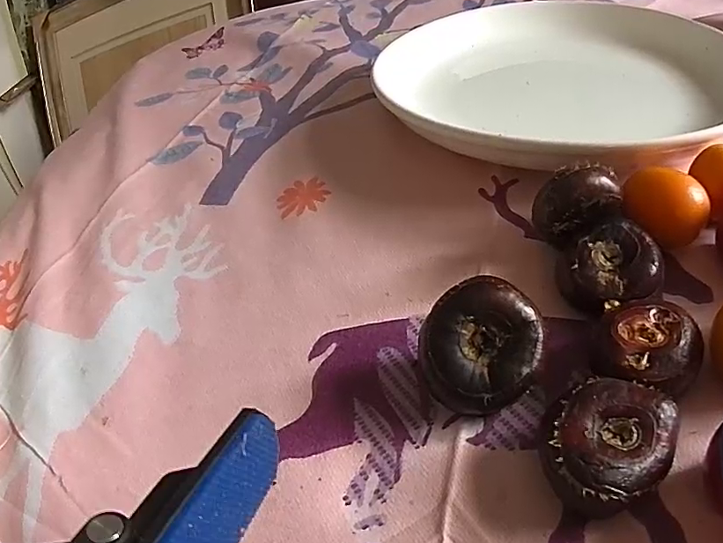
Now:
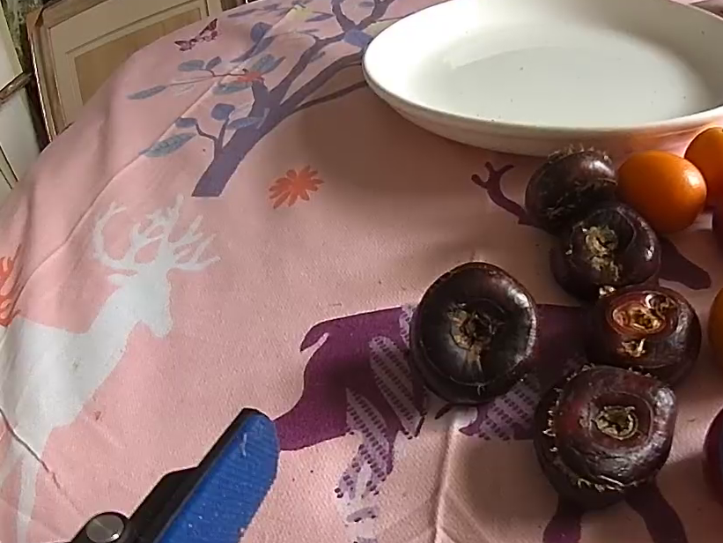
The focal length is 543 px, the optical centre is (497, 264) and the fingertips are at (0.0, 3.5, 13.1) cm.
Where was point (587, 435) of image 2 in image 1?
[591, 446]
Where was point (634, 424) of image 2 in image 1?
[638, 435]
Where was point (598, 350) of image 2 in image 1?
[602, 363]
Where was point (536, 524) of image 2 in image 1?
[541, 532]
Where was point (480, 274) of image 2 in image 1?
[487, 287]
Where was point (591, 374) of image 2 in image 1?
[596, 386]
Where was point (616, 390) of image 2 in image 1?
[620, 403]
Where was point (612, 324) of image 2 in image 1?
[617, 338]
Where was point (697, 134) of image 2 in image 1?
[701, 150]
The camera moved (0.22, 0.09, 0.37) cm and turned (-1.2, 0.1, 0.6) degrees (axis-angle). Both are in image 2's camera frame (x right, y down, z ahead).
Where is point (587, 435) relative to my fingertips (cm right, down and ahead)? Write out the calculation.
In image 1: (591, 446)
Lens distortion: small
Without the rotation = (591, 446) rotated by (1.2, -0.1, -0.6) degrees = (591, 432)
Parallax in x = 591 - 587 = 4 px, too small to triangulate
Depth by eye ≈ 14.6 cm
Right of the camera ≈ 2.5 cm
Down from the camera ≈ 4.8 cm
Offset = (right, down, depth) - fingertips = (2.5, 4.8, 14.6) - (0.0, 3.5, 13.1) = (2.5, 1.3, 1.5) cm
Between the fingers? maybe
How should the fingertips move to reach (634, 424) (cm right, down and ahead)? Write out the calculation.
In image 1: (638, 435)
Lens distortion: small
Without the rotation = (638, 435) rotated by (1.2, -0.1, -0.6) degrees = (638, 421)
Parallax in x = 638 - 634 = 4 px, too small to triangulate
Depth by eye ≈ 14.9 cm
Right of the camera ≈ 4.0 cm
Down from the camera ≈ 4.6 cm
Offset = (right, down, depth) - fingertips = (4.0, 4.6, 14.9) - (0.0, 3.5, 13.1) = (4.0, 1.1, 1.8) cm
Between the fingers? maybe
